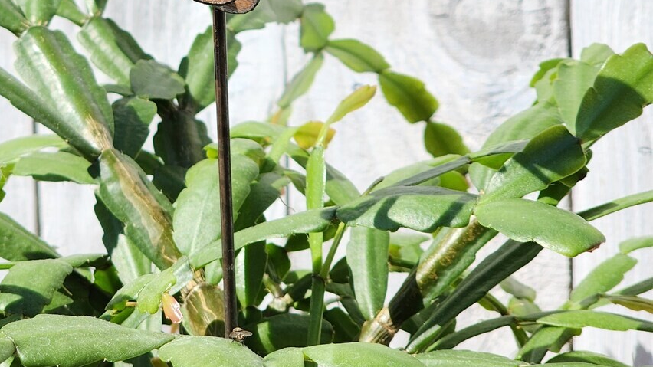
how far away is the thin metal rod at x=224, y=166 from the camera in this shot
about 41.5 centimetres
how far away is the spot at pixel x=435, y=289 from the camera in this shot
about 47.3 centimetres
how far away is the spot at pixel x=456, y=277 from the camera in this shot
about 47.2 centimetres
